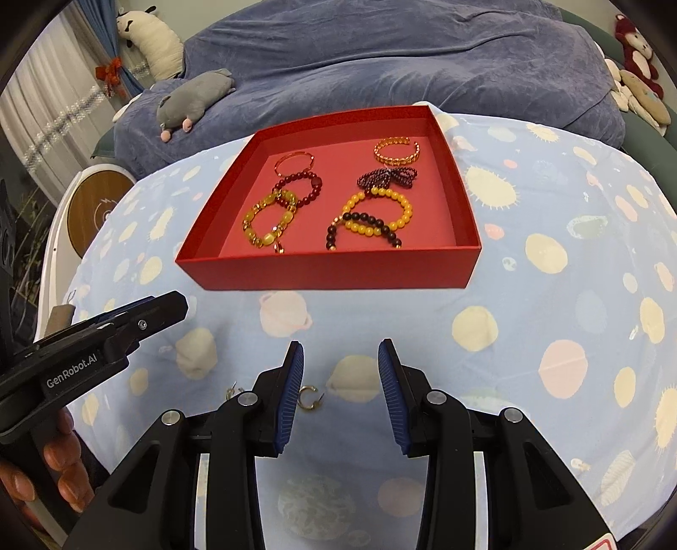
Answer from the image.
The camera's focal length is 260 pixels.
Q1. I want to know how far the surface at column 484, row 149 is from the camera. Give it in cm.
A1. 27.2 centimetres

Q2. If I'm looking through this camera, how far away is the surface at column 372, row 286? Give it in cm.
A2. 19.6 centimetres

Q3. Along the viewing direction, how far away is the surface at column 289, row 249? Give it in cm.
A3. 24.4 centimetres

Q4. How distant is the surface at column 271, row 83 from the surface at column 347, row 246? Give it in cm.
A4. 110.2 centimetres

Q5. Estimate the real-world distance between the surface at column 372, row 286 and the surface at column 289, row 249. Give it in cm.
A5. 9.3 centimetres

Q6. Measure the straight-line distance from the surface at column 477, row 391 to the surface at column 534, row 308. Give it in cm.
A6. 8.1 centimetres

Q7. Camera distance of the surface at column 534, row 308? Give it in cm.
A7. 16.2 centimetres

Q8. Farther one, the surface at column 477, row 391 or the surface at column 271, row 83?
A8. The surface at column 271, row 83

